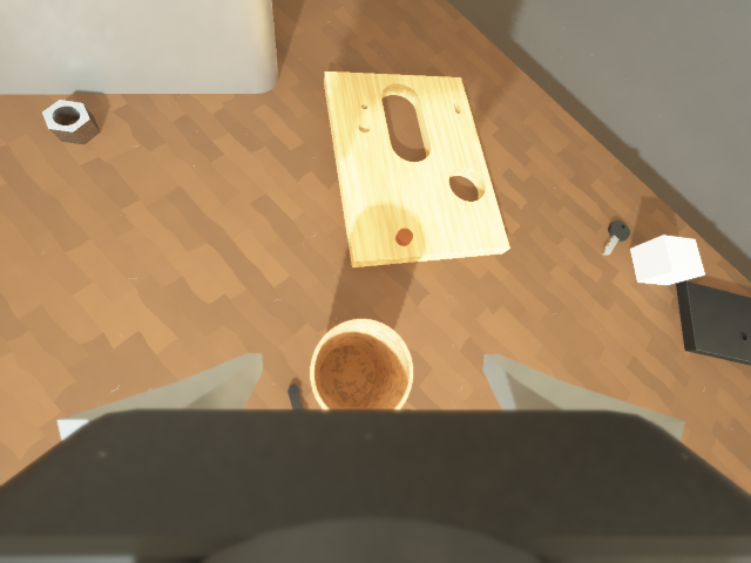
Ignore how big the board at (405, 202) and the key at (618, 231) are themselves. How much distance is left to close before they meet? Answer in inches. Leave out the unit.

4.1

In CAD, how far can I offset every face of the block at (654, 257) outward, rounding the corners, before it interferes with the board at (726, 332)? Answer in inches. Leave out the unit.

0.5

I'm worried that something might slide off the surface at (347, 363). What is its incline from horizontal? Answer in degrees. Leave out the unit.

0

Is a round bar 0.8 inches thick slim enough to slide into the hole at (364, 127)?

No.

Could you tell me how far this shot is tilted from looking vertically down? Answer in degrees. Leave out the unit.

20

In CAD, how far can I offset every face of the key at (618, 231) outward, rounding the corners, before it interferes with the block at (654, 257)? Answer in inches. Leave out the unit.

0.4

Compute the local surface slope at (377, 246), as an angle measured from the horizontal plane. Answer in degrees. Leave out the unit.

0

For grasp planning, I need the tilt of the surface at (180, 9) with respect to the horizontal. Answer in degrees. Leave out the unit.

90

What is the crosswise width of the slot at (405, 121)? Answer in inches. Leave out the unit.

1.5

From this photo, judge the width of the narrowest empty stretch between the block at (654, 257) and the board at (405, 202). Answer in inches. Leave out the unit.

5.4

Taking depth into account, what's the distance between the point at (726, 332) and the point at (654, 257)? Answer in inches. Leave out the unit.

3.9

